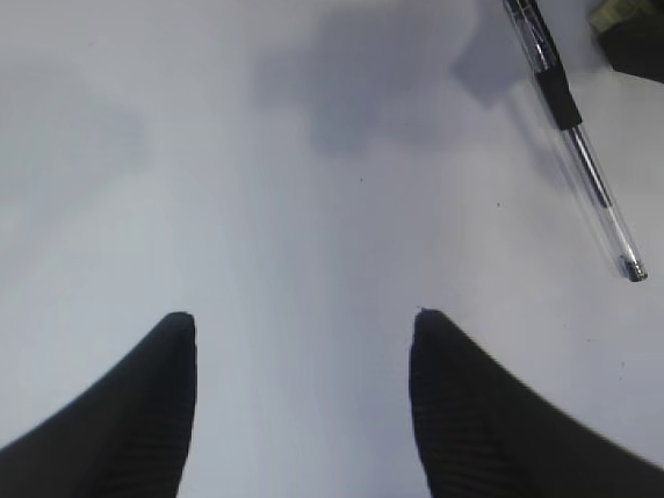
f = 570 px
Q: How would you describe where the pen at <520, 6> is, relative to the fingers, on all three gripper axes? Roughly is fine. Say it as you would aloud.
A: right by ten centimetres, up by six centimetres, forward by eighteen centimetres
